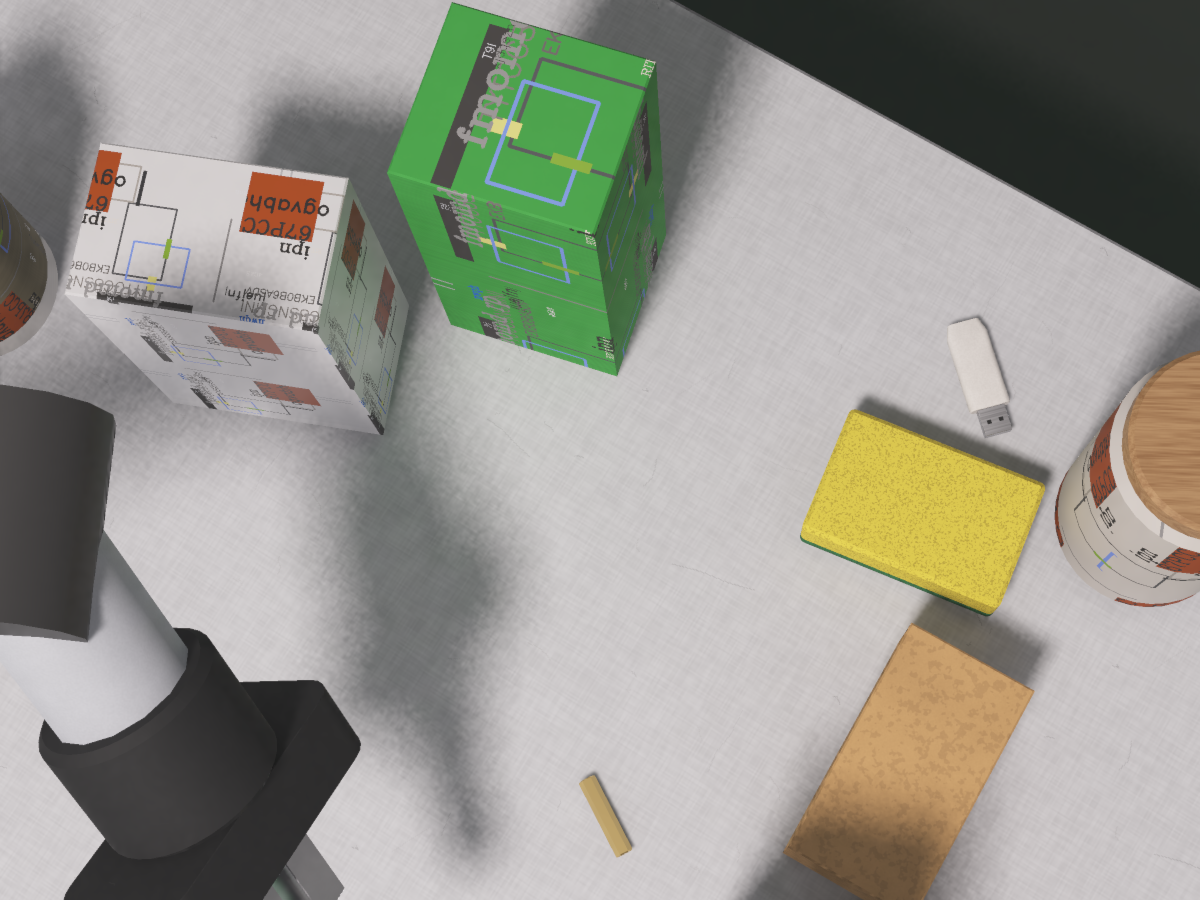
(1) What's the distance to the surface at (x=953, y=703) from the camera position? Tell me briefly.
Solution: Roughly 79.4 cm from the viewpoint.
(2) What's the distance to the plug at (x=979, y=375) from the camera position? Tell me briefly.
Solution: Roughly 87.5 cm from the viewpoint.
(3) What's the distance to the box at (x=909, y=770) from the camera position? Tell me briefly.
Solution: Roughly 78.9 cm from the viewpoint.
(4) What's the distance to the surface at (x=1168, y=594) from the camera position? Tell me briefly.
Solution: Roughly 81.8 cm from the viewpoint.
(5) What's the distance to the surface at (x=1178, y=858) from the camera position? Tell me briefly.
Solution: Roughly 83.1 cm from the viewpoint.
(6) What's the distance to the surface at (x=0, y=683) from the camera position? Tell me briefly.
Solution: Roughly 87.3 cm from the viewpoint.
(7) what depth is the surface at (x=887, y=878) at
Tell me briefly.
Solution: 78.0 cm from the camera.
(8) How far from the camera would you say the surface at (x=231, y=146) is? Tell me briefly.
Solution: The camera is 92.5 cm from the surface at (x=231, y=146).
